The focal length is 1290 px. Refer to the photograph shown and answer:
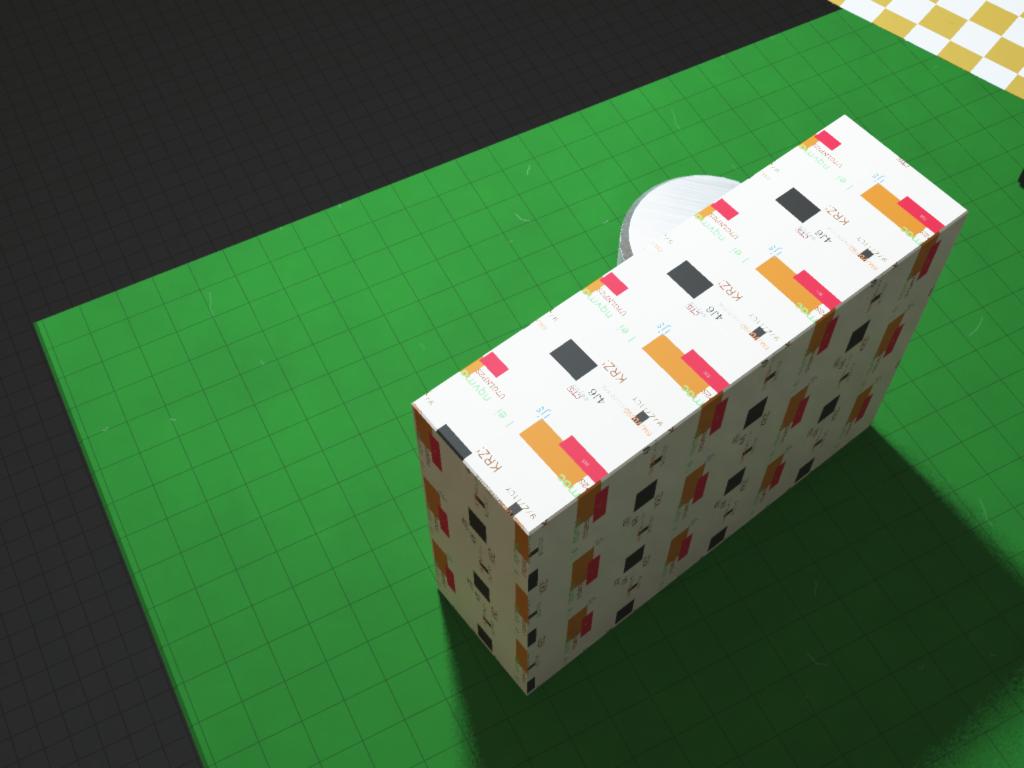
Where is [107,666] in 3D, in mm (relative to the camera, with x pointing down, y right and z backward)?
(320, -458, -1455)

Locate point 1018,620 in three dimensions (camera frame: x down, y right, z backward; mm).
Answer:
(103, 220, -558)

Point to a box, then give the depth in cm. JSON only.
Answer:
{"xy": [676, 396], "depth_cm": 43.4}

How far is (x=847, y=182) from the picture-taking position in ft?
1.585

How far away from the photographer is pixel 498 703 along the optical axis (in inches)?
21.25

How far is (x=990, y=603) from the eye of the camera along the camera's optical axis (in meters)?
0.562

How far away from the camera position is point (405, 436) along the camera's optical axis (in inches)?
23.95

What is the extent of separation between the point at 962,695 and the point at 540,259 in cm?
28.9

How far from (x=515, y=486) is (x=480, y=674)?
0.159 meters

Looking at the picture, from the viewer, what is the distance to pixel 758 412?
477mm

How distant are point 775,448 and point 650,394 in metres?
0.114

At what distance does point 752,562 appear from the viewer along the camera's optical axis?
573mm

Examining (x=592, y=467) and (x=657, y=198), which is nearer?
(x=592, y=467)

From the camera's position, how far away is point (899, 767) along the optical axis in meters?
0.525

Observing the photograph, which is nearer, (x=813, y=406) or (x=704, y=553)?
(x=813, y=406)

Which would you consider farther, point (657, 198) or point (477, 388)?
point (657, 198)

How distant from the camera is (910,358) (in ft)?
2.066

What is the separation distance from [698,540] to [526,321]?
0.154 meters
